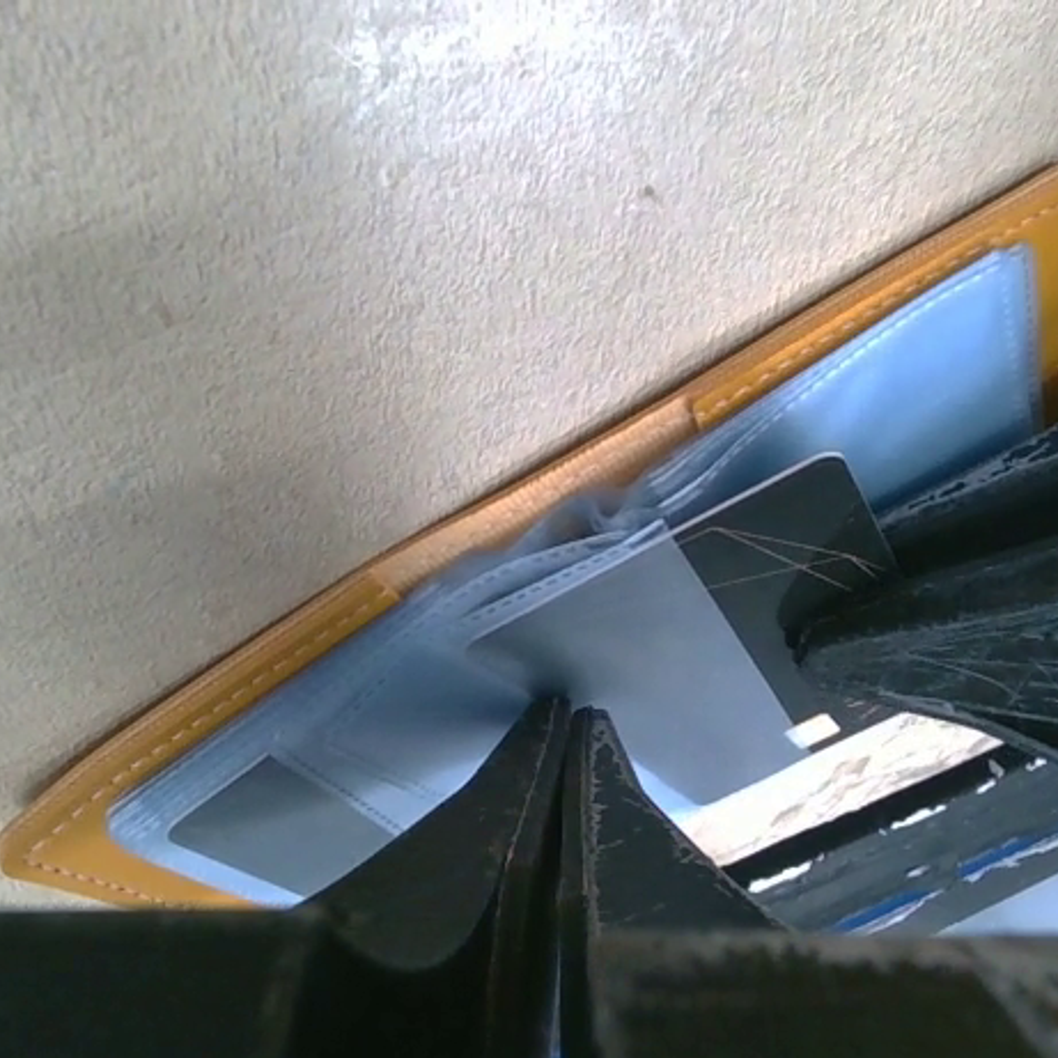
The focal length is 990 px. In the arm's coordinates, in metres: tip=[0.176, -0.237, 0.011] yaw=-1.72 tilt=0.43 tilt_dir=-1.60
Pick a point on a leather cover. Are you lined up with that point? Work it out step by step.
Leather cover: at (60, 854)
Going straight down, the gripper lands at: (548, 682)
Error right in the image: about -0.069 m
Error up in the image: about 0.005 m (measured in the arm's xy plane; from this camera angle, the point appears below the landing spot)
Image right, in the arm's axes = (cos(yaw), sin(yaw)) = (cos(-1.72), sin(-1.72)) = (-0.149, -0.989)
Image up, in the arm's axes = (-sin(yaw), cos(yaw)) = (0.989, -0.149)
Move = error right * image right + error up * image up = -0.069 * (-0.149, -0.989) + 0.005 * (0.989, -0.149) = (0.015, 0.067) m
New position = tip + move = (0.176, -0.237) + (0.015, 0.067) = (0.191, -0.170) m
Distance to move = sqrt(0.015^2 + 0.067^2) = 0.069 m
Lined up (within 0.02 m)? 0.069 >= 0.02, so no
